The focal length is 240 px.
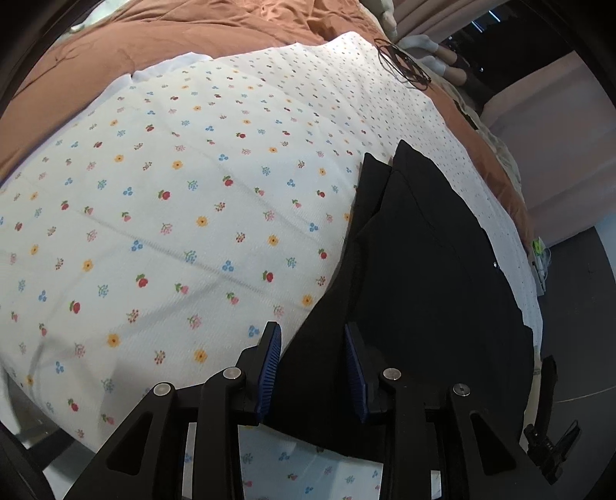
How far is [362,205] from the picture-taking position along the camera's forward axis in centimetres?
19.4

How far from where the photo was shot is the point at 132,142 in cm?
11.4

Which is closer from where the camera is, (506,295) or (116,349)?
(116,349)

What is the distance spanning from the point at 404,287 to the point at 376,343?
53mm

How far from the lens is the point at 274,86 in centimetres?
22.0

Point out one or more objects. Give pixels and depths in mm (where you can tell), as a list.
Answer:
- rust-brown duvet [154,39]
- black garment [415,250]: 197 mm
- white floral sheet [173,192]: 121 mm

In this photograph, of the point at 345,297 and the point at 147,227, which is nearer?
the point at 147,227

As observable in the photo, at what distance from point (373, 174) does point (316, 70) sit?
0.25m

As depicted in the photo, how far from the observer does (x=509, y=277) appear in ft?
1.51

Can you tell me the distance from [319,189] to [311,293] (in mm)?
86

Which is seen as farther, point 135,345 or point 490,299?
point 490,299

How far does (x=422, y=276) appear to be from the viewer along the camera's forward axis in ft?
0.63

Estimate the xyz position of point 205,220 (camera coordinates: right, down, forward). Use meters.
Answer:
(-0.061, -0.027, 0.128)

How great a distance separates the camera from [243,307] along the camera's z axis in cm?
12.6

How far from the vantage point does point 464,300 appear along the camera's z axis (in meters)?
0.22

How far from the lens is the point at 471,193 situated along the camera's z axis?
463mm

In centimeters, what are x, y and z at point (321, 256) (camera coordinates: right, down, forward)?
(0.9, -0.7, 16.4)

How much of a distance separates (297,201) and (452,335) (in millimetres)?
188
